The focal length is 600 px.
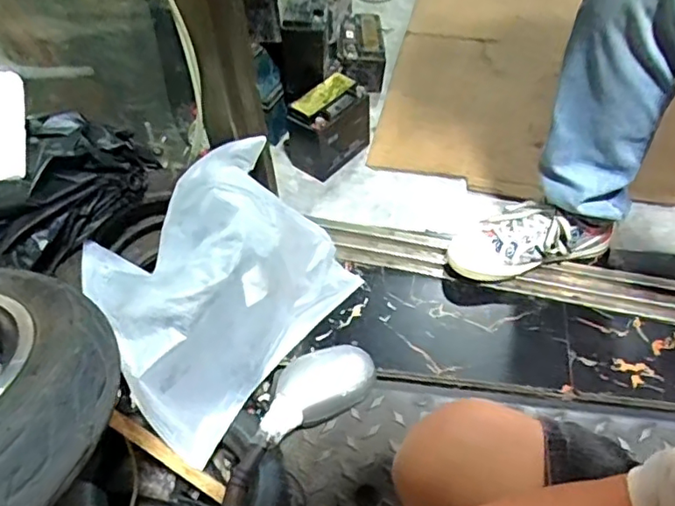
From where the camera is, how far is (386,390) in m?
0.812

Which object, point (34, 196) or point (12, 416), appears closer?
point (12, 416)

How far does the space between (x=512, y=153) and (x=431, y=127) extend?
17.5 centimetres

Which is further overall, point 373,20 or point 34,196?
point 373,20

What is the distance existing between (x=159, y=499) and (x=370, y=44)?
877 millimetres

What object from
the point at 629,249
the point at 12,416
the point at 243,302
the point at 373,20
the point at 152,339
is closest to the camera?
the point at 12,416

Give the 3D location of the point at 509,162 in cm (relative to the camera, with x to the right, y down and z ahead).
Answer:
(31.1, -16.4, 106.7)

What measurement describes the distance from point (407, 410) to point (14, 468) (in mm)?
583

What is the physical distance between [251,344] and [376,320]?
0.190 m

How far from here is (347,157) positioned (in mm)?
1089

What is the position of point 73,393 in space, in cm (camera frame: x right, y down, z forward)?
(-13.8, 7.4, 31.9)

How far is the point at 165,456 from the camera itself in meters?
0.700

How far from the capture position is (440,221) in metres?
0.989

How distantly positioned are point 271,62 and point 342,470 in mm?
684

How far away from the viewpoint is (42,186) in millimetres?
719

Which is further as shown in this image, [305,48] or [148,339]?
[305,48]

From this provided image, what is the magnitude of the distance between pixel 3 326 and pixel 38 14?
0.595 meters

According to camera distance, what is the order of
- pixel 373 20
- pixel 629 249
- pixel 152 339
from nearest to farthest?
pixel 152 339 → pixel 629 249 → pixel 373 20

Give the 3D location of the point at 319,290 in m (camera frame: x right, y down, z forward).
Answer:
(-0.025, 0.055, 0.878)

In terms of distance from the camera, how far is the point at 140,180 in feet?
2.607

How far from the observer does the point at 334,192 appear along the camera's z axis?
105.3 centimetres

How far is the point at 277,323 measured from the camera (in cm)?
83.5

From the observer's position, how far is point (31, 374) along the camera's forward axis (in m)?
0.316
